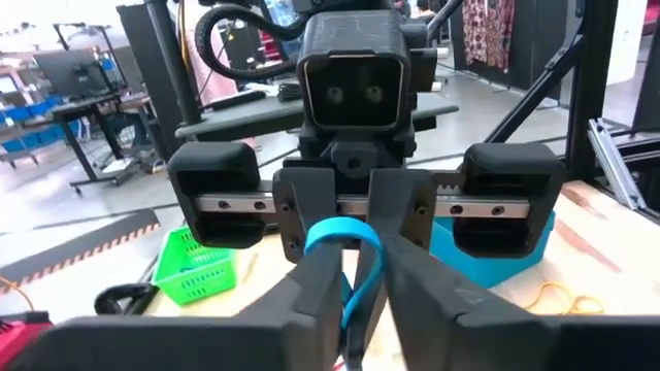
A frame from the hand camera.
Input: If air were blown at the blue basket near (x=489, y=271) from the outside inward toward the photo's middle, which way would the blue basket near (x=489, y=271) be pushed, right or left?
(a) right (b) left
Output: b
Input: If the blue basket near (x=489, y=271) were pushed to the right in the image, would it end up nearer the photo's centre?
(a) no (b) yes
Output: a
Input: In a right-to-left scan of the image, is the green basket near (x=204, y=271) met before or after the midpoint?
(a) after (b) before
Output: a
